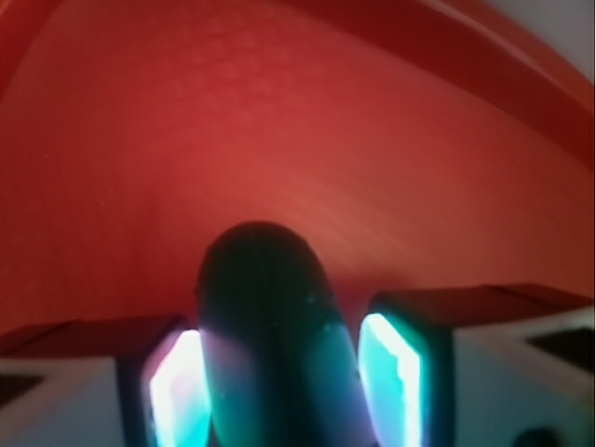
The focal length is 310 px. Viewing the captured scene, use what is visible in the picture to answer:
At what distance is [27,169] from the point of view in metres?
0.10

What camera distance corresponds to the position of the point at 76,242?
0.10 meters

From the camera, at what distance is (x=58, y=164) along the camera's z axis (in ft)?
0.34

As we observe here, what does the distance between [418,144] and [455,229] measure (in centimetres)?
3.3

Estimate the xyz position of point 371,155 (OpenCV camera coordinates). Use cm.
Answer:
(3.1, -2.5, 10.8)

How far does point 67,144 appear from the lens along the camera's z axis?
0.10 m

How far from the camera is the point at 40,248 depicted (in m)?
0.10

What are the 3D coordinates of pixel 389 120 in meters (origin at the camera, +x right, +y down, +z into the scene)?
(0.038, -0.039, 0.109)

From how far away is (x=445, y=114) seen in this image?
4.30 inches

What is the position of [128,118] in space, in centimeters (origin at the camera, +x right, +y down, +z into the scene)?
(-5.6, -3.9, 10.7)

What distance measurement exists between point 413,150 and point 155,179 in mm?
92

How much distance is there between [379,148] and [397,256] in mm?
39

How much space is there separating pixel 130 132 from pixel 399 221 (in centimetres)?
10.0

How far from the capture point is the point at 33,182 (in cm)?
10.4

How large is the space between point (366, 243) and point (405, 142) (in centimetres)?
3.9

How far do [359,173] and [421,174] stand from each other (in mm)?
22

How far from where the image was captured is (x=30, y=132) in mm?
105

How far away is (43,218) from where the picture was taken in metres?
0.10
